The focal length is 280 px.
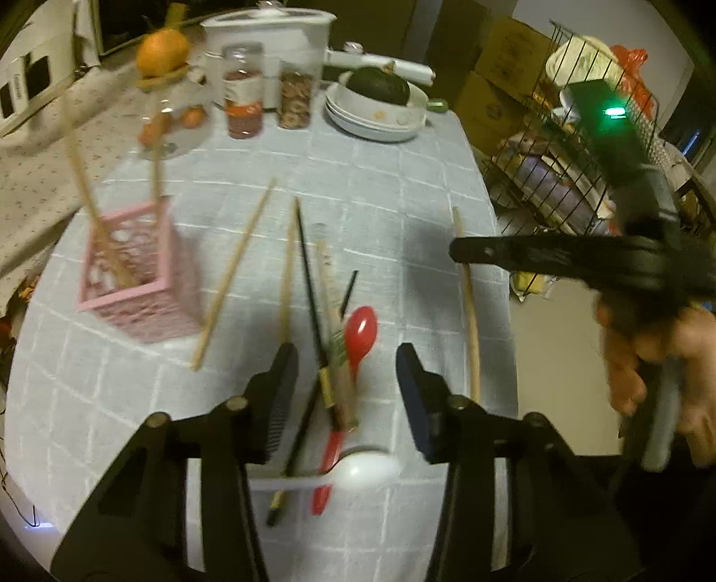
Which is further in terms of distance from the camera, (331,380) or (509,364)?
(509,364)

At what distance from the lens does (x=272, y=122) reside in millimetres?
380

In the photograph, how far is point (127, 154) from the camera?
30.7 cm

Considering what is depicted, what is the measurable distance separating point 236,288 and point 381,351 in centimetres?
14.3

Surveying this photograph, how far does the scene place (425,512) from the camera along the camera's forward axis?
0.167 meters

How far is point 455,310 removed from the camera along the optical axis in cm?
26.8

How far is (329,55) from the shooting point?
1.184 feet

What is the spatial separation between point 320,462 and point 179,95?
18.15 inches

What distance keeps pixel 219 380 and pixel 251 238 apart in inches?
5.65

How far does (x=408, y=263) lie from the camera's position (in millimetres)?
287

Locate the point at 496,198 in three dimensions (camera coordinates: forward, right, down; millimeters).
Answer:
(553, 351, -195)

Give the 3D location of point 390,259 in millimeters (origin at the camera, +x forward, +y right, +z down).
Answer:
(285, 46, -23)

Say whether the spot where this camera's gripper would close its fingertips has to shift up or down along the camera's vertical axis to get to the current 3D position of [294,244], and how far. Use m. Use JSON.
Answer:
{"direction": "up", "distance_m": 0.073}

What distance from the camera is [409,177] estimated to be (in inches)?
14.06

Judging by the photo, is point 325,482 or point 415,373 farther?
point 325,482

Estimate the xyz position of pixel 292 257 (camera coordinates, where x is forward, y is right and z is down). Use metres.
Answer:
(0.267, -0.052, -0.024)

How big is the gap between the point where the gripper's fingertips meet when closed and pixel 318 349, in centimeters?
9.7

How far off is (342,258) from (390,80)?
280 mm

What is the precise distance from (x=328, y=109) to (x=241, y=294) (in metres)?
0.323

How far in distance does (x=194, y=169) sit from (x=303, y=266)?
21.5cm

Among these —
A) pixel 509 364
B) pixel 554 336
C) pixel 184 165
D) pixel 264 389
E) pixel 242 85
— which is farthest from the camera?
pixel 554 336

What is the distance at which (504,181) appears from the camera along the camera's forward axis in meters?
0.503

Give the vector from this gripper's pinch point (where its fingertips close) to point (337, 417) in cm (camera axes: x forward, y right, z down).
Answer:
(6.4, -0.6, 6.9)

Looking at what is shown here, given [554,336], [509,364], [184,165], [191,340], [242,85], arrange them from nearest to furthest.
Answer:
[191,340]
[509,364]
[242,85]
[184,165]
[554,336]

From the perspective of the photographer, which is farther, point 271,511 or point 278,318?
point 278,318

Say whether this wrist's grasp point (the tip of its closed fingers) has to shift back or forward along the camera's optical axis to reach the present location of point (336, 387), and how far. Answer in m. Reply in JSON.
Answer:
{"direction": "forward", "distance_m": 0.072}

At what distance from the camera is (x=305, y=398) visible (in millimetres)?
206
